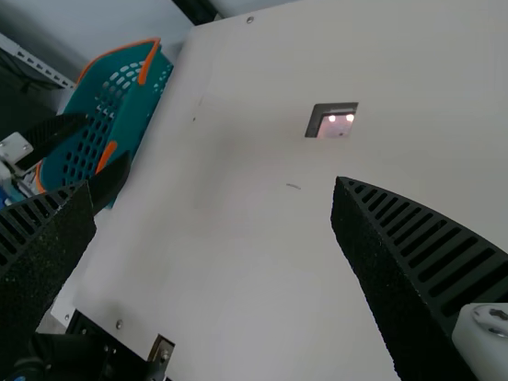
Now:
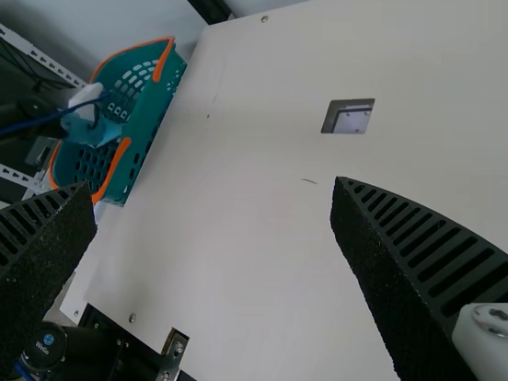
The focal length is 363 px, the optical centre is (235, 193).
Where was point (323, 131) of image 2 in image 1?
[307, 135]
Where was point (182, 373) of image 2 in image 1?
[168, 380]
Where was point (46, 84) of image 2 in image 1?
[35, 84]
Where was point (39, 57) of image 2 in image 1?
[26, 58]
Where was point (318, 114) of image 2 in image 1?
[302, 118]
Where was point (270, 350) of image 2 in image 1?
[254, 357]
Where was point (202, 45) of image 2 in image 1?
[188, 47]
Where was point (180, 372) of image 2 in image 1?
[166, 379]
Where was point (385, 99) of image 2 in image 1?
[371, 102]
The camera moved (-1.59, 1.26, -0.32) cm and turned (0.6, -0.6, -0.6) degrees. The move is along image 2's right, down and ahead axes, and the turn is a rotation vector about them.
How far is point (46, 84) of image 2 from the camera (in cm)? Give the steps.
Match in image 1: (35, 84)
Lens distortion: small
Without the rotation = (35, 84) rotated by (-0.6, 0.6, 0.6) degrees = (42, 87)
Parallax in x = 42 − 46 = -4 px, too small to triangulate
Depth ≈ 124.3 cm
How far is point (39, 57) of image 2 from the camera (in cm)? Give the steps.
Match in image 1: (26, 58)
Lens distortion: small
Without the rotation = (26, 58) rotated by (-0.6, 0.6, 0.6) degrees = (33, 61)
Parallax in x = 33 − 39 = -6 px, too small to triangulate
Depth ≈ 111.1 cm
